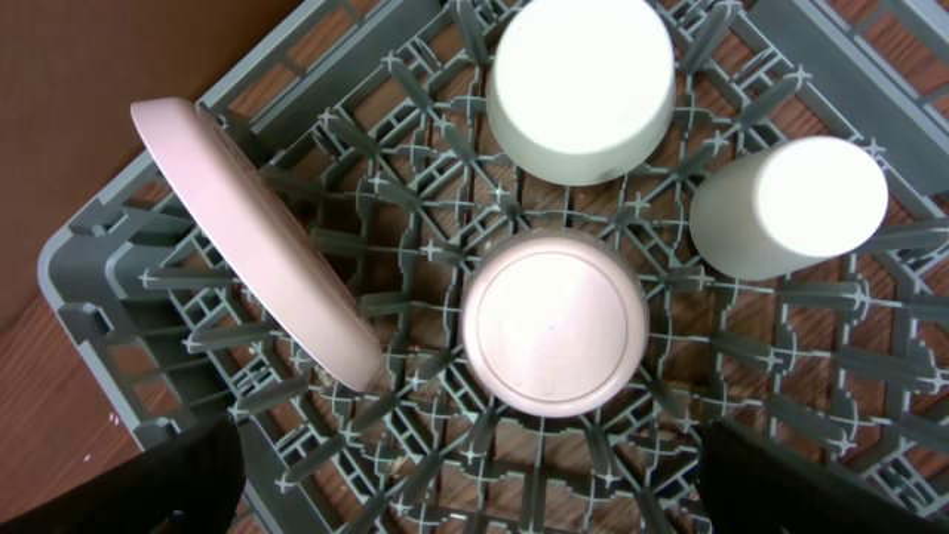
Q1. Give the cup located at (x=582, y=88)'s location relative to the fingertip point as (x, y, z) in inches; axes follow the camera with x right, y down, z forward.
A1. (2.4, -5.2, 6.7)

